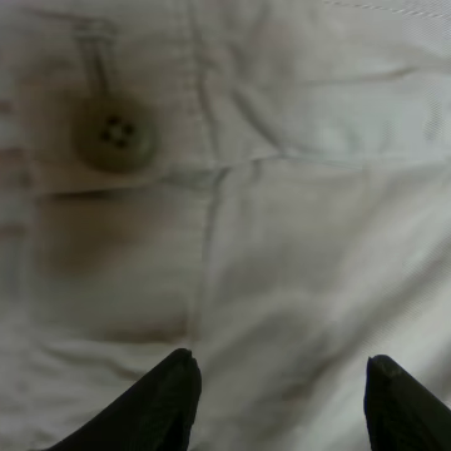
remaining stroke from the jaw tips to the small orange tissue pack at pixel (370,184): small orange tissue pack not visible
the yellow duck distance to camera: not found
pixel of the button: (114,132)
